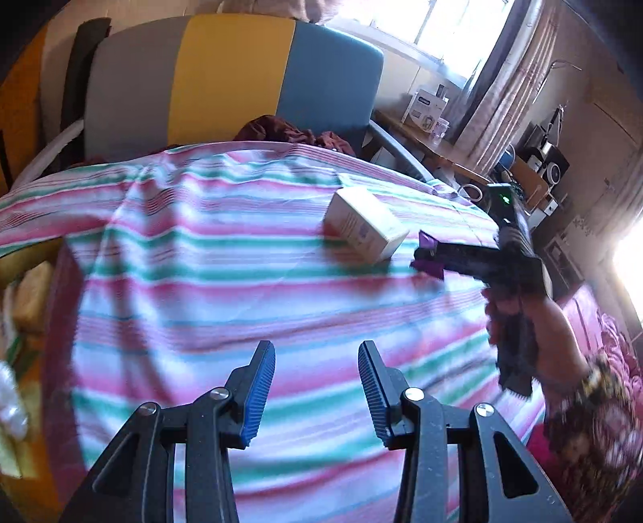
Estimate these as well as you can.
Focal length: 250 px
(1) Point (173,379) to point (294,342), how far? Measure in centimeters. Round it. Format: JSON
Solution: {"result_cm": 11}
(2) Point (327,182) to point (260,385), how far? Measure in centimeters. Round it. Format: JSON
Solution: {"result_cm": 36}
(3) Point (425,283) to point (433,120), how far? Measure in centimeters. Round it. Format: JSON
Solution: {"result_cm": 106}
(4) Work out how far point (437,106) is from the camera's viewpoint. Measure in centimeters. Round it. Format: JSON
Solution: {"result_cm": 84}
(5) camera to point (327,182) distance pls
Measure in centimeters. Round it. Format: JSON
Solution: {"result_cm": 39}
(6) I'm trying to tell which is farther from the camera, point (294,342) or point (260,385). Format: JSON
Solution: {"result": "point (294,342)"}
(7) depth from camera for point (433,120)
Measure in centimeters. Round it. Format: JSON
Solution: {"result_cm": 91}
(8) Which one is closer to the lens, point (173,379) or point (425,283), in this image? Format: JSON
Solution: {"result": "point (173,379)"}
